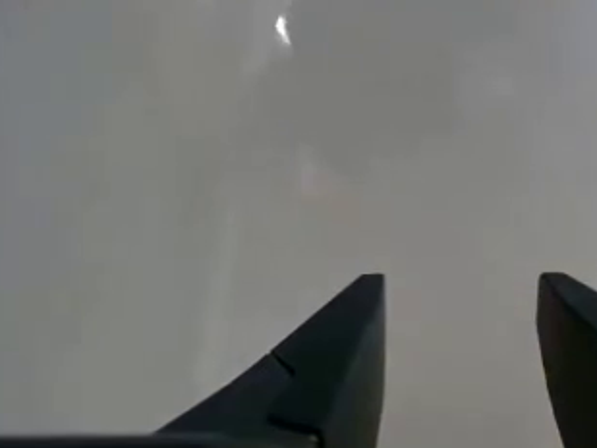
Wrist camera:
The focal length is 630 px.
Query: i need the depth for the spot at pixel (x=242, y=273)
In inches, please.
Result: Seen from the camera, the spot at pixel (x=242, y=273) lies at a depth of 9.7 inches.
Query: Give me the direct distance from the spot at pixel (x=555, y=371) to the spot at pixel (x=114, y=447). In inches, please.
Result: The estimated distance from the spot at pixel (x=114, y=447) to the spot at pixel (x=555, y=371) is 3.0 inches.
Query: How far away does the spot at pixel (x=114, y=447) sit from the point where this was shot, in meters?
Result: From the lens, the spot at pixel (x=114, y=447) is about 0.039 meters away.
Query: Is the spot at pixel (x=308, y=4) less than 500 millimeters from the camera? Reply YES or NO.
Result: YES
